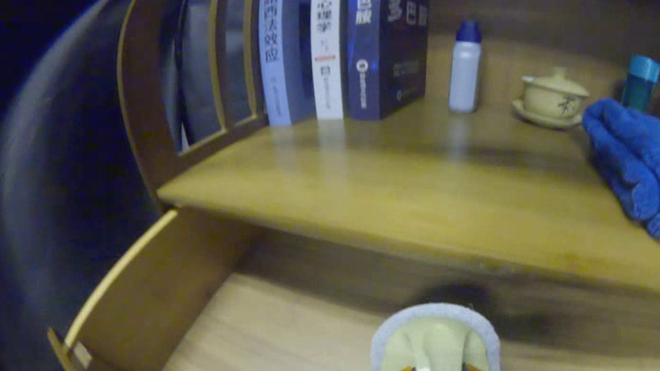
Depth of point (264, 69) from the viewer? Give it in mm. 335 mm from the camera.
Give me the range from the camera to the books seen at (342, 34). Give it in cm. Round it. 30 cm or so.
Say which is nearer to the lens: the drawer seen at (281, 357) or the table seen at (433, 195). I'd say the table.
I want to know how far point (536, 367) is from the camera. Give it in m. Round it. Roughly 0.15 m.
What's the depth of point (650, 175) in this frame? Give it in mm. About 109 mm.
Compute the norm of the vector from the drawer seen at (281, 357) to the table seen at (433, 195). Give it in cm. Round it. That's roughly 18 cm.
